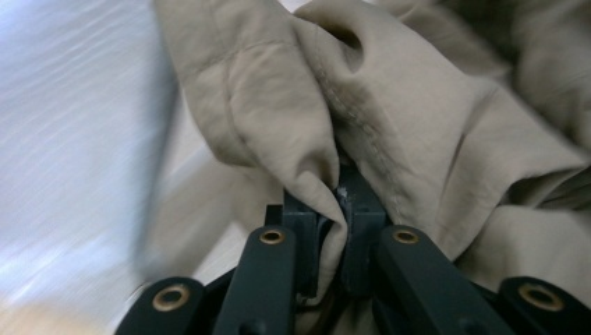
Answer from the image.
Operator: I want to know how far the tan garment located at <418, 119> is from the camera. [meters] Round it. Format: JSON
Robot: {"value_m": 0.09}
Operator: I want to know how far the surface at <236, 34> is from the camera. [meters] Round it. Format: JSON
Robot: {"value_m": 0.08}
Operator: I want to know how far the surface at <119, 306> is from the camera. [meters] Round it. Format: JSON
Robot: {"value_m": 0.16}
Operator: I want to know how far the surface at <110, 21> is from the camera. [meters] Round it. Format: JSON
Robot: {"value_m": 0.26}
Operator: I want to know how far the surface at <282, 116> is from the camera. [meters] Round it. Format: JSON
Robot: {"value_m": 0.08}
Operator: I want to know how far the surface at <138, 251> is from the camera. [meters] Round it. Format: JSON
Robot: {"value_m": 0.17}
